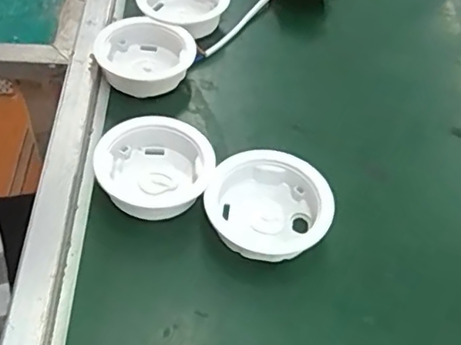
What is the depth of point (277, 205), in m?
0.332
